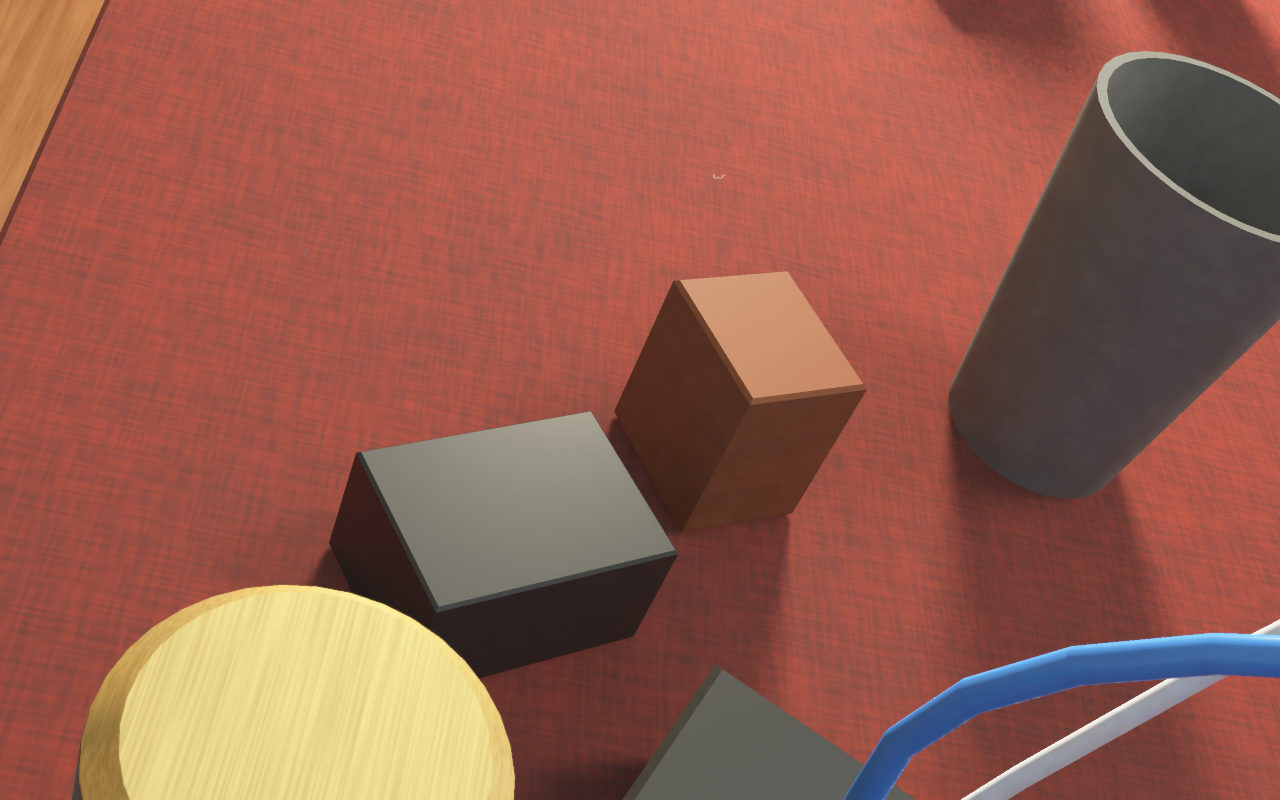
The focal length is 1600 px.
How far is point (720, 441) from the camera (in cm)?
40.3
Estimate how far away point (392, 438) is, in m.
0.415
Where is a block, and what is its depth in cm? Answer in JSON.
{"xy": [736, 399], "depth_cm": 39.5}
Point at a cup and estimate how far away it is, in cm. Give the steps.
Position in the image: (1128, 276)
Endpoints: (1046, 495), (1244, 79)
Span in the image = √((1244 - 1046)² + (495 - 79)²) = 461 px
Physical span ≈ 13.2 cm
Depth = focal length · physical span / span in the image = 1600 · 13.2 / 461 = 45.8 cm
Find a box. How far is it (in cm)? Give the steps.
Position in the image: (505, 540)
Endpoints: (346, 577), (658, 522)
Span in the image = √((658 - 346)² + (577 - 522)²) = 317 px
Physical span ≈ 7.4 cm
Depth = focal length · physical span / span in the image = 1600 · 7.4 / 317 = 37.4 cm
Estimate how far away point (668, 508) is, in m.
0.428
